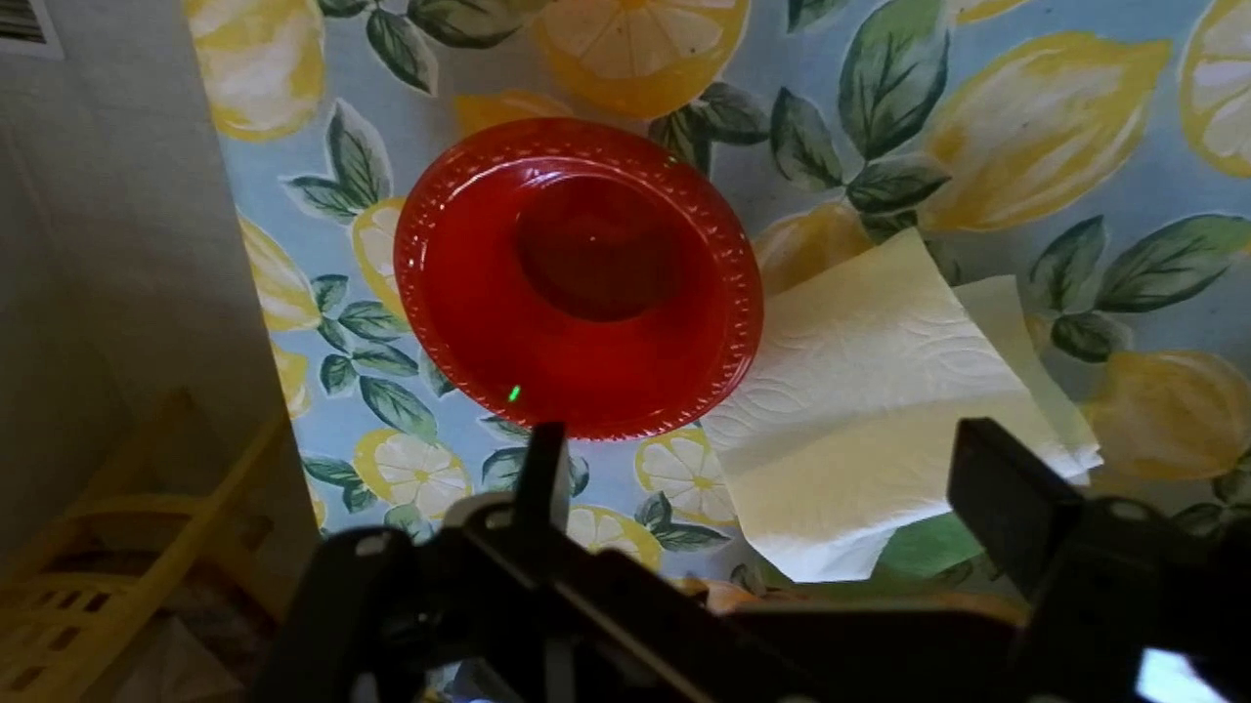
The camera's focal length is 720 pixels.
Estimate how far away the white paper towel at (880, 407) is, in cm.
30.3
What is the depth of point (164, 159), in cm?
123.8
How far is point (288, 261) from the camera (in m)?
0.352
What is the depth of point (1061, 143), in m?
0.259
